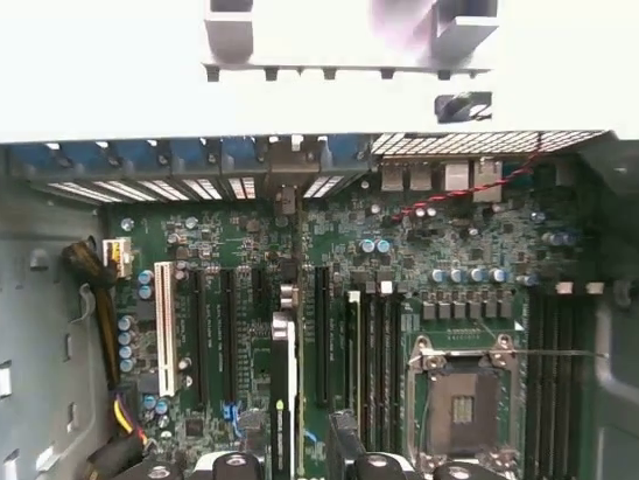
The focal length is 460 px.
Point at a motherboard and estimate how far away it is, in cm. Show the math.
Pixel: (411, 308)
Endpoints: (138, 389), (583, 327)
Size in the image = sqrt((583 - 138)^2 + (389 - 327)^2) = 449 px
Real size: about 30.1 cm
Distance = focal length * real size / size in the image = 460 * 30.1 / 449 = 30.8 cm
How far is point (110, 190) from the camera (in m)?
0.231
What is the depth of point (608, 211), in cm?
29.4
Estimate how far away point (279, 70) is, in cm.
31.0
